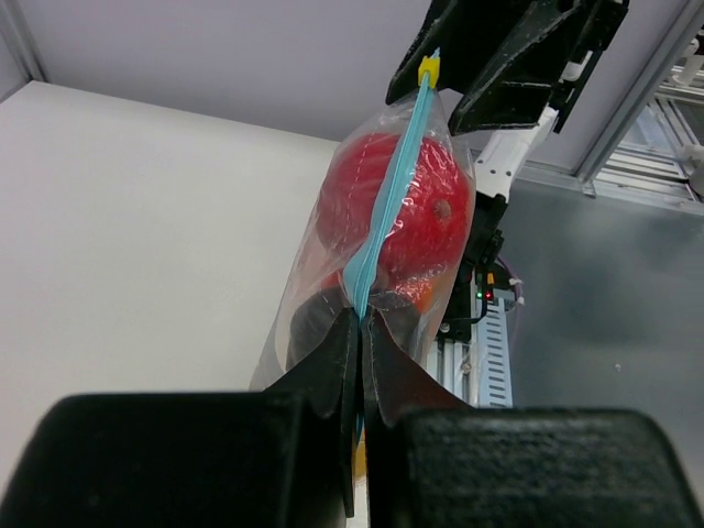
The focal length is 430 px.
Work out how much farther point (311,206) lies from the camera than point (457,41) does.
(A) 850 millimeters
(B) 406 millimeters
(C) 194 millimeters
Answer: B
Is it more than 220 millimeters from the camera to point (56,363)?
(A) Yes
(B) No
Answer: A
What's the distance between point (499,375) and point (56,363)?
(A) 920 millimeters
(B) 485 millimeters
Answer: B
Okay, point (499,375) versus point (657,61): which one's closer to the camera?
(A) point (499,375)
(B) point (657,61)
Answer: A
